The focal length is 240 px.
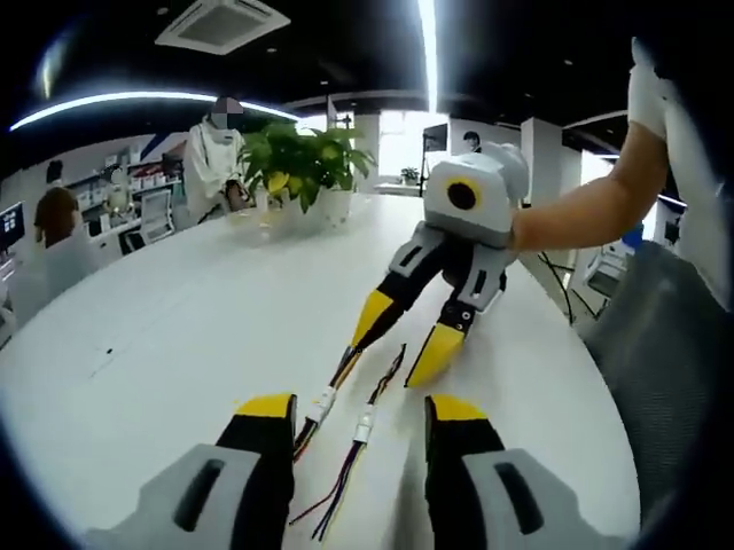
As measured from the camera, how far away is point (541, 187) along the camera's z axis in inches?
139.31

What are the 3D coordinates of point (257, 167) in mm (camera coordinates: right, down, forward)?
(-286, -307, 544)

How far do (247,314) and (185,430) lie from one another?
0.174 meters

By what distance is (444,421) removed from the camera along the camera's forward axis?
8.7cm

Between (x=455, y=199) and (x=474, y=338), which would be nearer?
(x=455, y=199)

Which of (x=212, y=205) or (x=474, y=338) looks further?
(x=212, y=205)

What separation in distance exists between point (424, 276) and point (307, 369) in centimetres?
13.2

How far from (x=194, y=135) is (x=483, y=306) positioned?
5.285 feet

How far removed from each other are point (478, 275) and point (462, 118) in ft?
19.154

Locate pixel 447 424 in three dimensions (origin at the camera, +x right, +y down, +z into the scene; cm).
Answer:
(3.4, 5.8, 8.4)

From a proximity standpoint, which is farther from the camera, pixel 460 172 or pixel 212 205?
pixel 212 205

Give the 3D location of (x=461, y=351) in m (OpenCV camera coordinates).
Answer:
(0.098, 0.069, 0.226)

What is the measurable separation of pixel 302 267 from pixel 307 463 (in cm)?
33.5

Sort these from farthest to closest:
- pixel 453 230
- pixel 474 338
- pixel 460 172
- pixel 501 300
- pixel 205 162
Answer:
1. pixel 205 162
2. pixel 501 300
3. pixel 474 338
4. pixel 453 230
5. pixel 460 172

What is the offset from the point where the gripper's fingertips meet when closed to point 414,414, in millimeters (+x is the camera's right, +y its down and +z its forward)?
(40, 49, 38)

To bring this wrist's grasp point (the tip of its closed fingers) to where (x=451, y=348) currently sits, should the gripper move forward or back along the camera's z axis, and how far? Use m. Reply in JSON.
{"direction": "forward", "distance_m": 0.026}

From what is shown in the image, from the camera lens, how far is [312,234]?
2.060 ft

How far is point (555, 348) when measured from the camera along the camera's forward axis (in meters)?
0.213

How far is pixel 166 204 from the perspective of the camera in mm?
2026

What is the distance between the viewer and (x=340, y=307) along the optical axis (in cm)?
30.1

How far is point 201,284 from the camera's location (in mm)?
350

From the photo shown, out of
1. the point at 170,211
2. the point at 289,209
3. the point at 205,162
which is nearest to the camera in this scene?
the point at 289,209

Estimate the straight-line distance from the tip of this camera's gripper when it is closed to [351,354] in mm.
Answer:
98

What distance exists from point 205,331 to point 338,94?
5703mm

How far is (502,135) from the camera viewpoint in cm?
403.1

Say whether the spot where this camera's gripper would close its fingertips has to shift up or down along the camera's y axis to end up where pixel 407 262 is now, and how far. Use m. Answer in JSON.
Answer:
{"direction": "up", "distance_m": 0.068}

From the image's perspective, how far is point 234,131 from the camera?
3.620 feet
